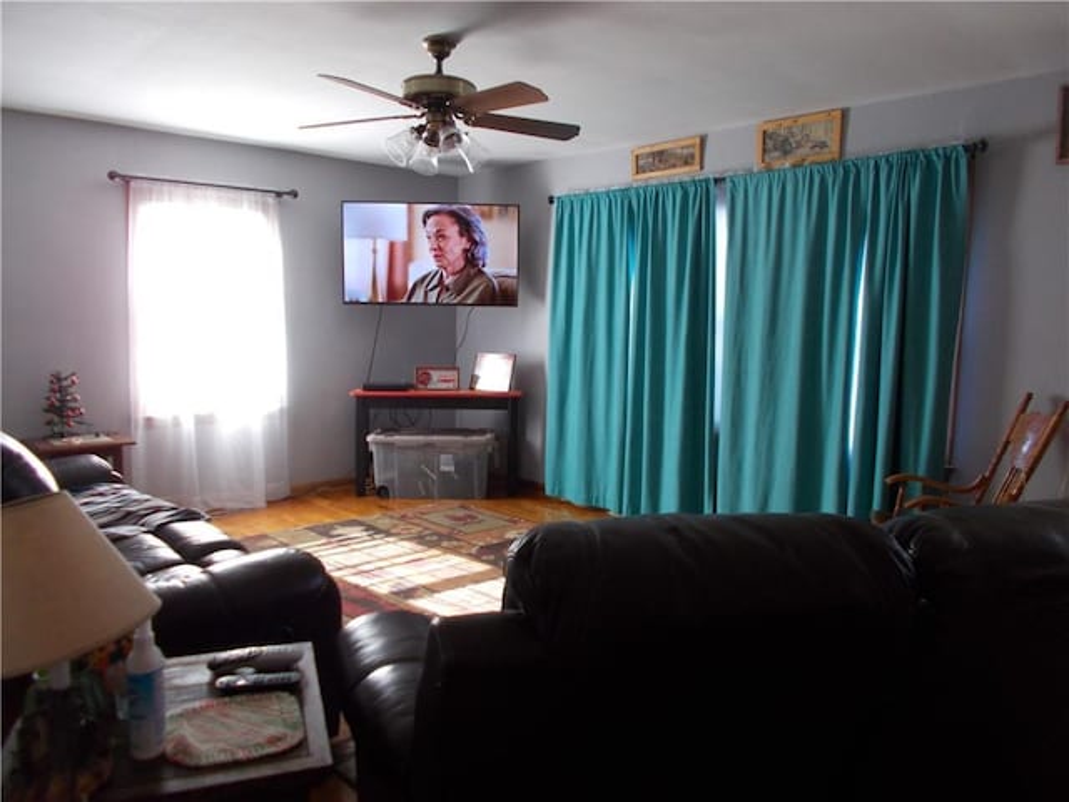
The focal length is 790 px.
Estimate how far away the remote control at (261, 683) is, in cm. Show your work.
Edges: (212, 685), (301, 680)
Physical span across the line of sight ≈ 17.3 cm
Span in pixels = √((301 - 212)² + (685 - 680)²) = 89 px
Distance from the camera = focal length × physical span / span in pixels = 790 × 17.3 / 89 = 153.6 cm
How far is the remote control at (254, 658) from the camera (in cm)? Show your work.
Edges: (206, 662), (301, 657)
Physical span across the line of sight ≈ 19.7 cm
Span in pixels = √((301 - 206)² + (662 - 657)²) = 95 px
Distance from the camera = focal length × physical span / span in pixels = 790 × 19.7 / 95 = 163.8 cm
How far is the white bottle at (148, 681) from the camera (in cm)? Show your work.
Edges: (146, 620), (145, 760)
Physical span across the line of sight ≈ 23.1 cm
Span in pixels = √((146 - 145)² + (760 - 620)²) = 140 px
Distance from the camera = focal length × physical span / span in pixels = 790 × 23.1 / 140 = 130.3 cm
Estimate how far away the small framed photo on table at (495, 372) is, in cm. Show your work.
Edges: (472, 372), (514, 372)
Physical span across the line of sight ≈ 30.4 cm
Span in pixels = 514 - 472 = 42 px
Distance from the camera = focal length × physical span / span in pixels = 790 × 30.4 / 42 = 571.8 cm
